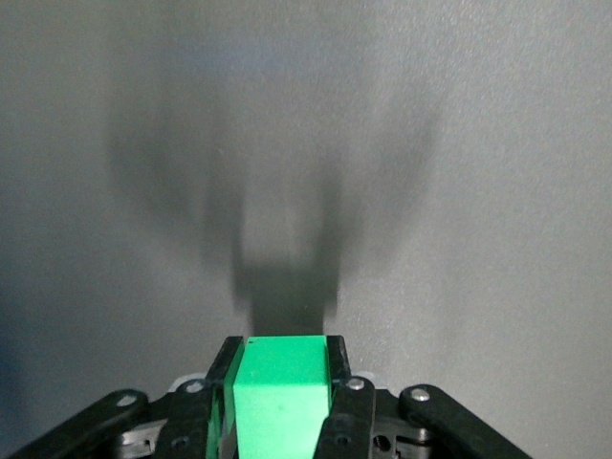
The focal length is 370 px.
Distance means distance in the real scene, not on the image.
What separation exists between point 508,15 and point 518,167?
0.194 ft

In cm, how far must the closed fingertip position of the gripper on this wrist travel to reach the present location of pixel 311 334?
2.5

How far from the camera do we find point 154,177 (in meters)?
0.170

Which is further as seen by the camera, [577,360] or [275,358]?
[577,360]

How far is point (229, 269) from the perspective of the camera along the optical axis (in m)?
0.178

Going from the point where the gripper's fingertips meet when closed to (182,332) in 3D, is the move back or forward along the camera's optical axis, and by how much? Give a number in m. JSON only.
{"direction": "forward", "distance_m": 0.025}

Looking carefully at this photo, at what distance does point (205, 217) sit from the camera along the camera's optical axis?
0.173m

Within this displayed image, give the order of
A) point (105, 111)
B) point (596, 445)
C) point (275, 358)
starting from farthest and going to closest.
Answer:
point (596, 445), point (105, 111), point (275, 358)

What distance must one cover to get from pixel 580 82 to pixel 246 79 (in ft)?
0.441

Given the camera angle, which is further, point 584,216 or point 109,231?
point 109,231

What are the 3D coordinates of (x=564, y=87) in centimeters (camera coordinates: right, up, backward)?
(10.2, 5.8, -14.6)

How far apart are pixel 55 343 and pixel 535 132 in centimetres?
25.5

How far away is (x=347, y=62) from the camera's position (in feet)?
0.494

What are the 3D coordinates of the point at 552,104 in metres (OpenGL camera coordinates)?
(0.098, 0.052, -0.148)

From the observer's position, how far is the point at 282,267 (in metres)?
0.176

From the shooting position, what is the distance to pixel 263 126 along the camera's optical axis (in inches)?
6.30

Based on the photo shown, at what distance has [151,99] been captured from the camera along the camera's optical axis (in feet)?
0.529

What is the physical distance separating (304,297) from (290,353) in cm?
4.0

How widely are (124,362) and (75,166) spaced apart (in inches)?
4.09

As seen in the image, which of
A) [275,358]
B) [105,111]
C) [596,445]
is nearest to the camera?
[275,358]

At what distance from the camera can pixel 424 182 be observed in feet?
0.525

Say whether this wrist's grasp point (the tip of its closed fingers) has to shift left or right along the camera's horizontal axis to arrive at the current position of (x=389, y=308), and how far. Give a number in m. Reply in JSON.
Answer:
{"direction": "right", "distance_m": 0.049}

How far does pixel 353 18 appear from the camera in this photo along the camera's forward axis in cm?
14.6

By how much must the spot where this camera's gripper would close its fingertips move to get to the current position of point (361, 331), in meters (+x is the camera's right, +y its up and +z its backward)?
(0.036, 0.015, -0.016)

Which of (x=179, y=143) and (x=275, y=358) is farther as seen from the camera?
(x=179, y=143)

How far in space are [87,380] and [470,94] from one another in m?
0.238

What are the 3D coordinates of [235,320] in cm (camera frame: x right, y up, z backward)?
(-3.7, -4.3, -18.5)
